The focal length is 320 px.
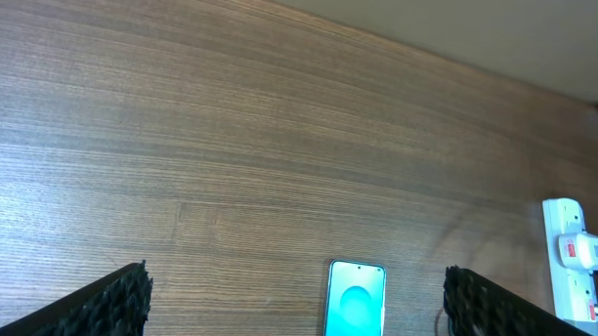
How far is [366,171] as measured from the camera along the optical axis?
413 mm

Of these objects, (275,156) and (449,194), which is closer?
(275,156)

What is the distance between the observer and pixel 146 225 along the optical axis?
1.041 feet

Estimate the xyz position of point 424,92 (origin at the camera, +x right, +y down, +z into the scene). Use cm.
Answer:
(19.2, -11.6, 48.1)

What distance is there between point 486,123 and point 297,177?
0.340m

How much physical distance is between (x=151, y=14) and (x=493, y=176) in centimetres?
52.6

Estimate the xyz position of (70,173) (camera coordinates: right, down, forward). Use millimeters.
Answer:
(-223, 5, 309)

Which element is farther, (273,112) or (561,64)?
(561,64)

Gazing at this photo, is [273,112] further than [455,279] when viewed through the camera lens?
Yes

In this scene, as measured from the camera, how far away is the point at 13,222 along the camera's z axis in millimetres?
286

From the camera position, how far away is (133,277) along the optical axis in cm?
8.7

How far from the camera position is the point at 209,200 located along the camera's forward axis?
0.342 m

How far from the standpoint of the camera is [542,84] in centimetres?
57.3

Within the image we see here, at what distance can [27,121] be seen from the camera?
12.21 inches

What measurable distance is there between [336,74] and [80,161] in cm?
32.1

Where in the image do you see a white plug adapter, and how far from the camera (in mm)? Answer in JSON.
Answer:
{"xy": [583, 252], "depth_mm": 422}

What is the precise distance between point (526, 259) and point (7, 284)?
0.618m

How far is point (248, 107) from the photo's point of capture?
0.385m
